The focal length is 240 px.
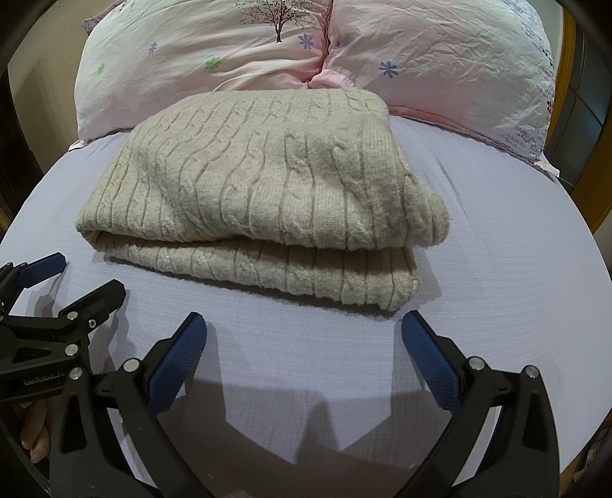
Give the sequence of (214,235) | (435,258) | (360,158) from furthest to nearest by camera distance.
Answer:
(435,258) → (214,235) → (360,158)

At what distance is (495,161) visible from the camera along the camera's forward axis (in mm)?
230

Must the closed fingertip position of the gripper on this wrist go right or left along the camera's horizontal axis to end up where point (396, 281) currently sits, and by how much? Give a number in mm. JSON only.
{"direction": "right", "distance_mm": 37}

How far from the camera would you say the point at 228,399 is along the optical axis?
8.6 centimetres

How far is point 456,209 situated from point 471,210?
1.7 centimetres

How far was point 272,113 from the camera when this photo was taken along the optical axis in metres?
0.13

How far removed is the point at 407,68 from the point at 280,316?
318 mm

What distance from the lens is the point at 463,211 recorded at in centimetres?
16.3

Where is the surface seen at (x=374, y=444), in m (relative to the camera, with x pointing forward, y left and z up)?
(0.073, -0.030, -0.084)

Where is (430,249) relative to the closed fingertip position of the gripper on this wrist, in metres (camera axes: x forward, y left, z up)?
(0.010, -0.081, 0.037)

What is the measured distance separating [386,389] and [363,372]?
1.4 cm

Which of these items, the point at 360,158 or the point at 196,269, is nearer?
the point at 360,158

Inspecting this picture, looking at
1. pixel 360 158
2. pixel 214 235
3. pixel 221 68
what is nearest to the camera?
pixel 360 158

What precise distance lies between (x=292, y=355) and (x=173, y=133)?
0.14 metres

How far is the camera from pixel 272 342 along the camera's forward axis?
0.343ft

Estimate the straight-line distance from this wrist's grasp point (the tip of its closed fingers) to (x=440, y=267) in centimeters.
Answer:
8.7

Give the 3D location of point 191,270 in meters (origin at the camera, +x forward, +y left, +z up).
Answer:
(0.115, 0.061, -0.010)

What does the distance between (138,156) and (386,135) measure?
14.0 cm

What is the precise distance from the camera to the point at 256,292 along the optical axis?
0.12 metres

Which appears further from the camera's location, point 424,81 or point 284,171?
point 424,81

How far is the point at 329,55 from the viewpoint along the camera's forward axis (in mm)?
247

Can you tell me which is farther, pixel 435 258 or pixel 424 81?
pixel 424 81

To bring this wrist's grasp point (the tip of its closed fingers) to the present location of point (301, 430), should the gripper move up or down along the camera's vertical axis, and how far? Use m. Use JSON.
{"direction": "down", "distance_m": 0.040}

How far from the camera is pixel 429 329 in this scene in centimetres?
8.5

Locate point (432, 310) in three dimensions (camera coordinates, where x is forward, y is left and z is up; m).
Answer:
(0.114, -0.070, -0.033)

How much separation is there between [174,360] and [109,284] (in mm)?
75

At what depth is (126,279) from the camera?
4.78 inches
